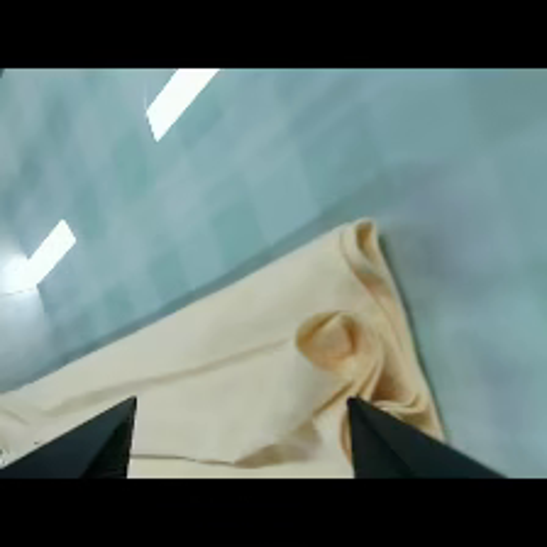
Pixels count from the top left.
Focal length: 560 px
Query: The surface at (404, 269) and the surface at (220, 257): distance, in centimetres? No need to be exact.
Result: roughly 12 cm
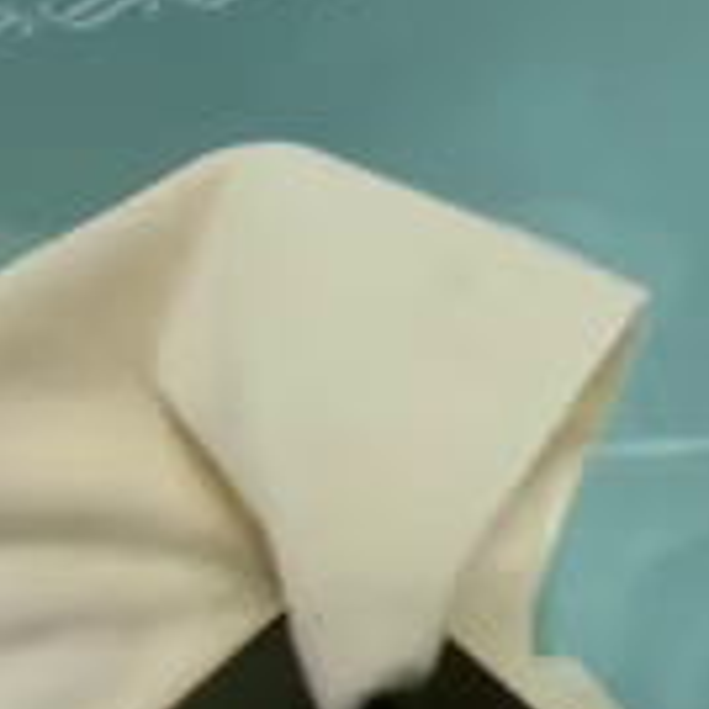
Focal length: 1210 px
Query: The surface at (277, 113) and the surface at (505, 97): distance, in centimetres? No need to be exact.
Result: roughly 6 cm
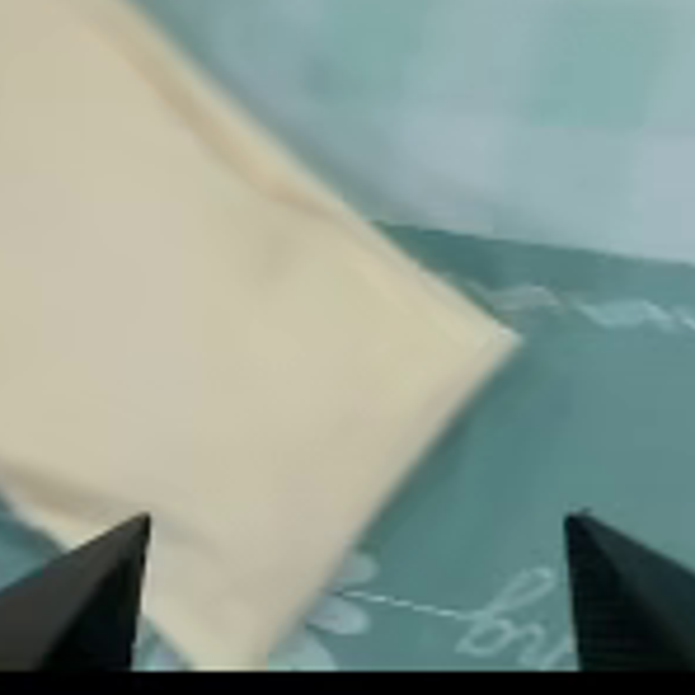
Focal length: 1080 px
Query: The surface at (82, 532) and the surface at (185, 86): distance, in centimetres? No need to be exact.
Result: roughly 19 cm
